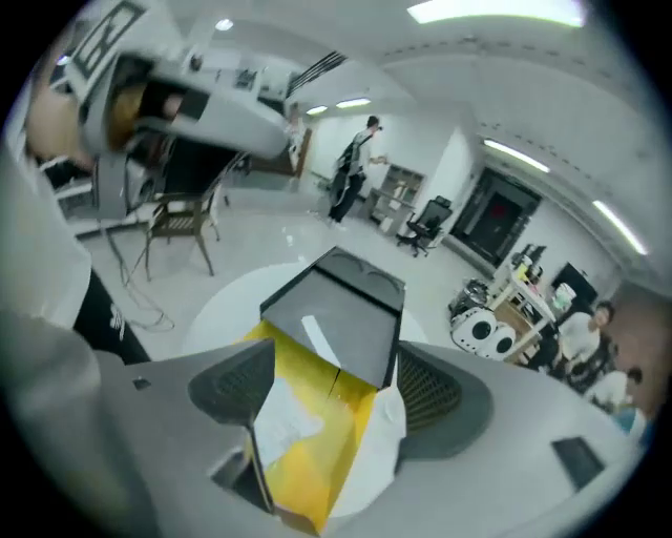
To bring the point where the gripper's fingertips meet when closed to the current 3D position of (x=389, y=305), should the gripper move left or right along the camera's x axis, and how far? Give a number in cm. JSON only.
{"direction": "right", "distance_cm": 10.4}

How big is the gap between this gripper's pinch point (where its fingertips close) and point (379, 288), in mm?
231

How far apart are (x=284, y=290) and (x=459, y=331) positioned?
1640mm

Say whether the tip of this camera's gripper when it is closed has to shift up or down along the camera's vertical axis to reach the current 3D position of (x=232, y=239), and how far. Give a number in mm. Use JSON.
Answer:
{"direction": "up", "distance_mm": 336}

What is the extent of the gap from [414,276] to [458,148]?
8.521ft

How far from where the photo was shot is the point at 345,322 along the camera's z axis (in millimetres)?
241

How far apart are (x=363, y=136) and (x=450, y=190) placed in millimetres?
2424

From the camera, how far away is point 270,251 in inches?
60.21

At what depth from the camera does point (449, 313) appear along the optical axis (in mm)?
1567

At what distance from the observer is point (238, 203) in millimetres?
1951

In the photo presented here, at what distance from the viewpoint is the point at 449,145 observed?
1.946 m

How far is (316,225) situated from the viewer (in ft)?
7.598

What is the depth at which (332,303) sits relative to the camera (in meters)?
0.264

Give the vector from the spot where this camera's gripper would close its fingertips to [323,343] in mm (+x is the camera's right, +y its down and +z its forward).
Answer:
(-11, 52, 96)

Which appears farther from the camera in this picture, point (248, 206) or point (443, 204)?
point (443, 204)

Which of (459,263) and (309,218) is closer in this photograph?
(309,218)

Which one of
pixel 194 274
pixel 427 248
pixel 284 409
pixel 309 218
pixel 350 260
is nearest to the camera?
pixel 284 409

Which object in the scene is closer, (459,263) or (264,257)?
(264,257)

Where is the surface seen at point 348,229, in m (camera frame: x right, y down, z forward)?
(0.179, -0.594, 2.550)

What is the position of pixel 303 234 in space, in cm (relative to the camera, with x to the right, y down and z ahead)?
(-42.8, -39.9, 199.5)

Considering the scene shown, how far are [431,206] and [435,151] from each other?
98.2 cm

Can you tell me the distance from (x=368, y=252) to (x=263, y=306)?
2013 millimetres

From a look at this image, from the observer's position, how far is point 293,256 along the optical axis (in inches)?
62.23

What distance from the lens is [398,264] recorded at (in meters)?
2.143

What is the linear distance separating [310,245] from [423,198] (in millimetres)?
2235

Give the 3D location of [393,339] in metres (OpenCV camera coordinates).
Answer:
(0.092, 0.121, 0.237)

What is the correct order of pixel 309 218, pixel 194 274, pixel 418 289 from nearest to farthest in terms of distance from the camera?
pixel 194 274 → pixel 418 289 → pixel 309 218
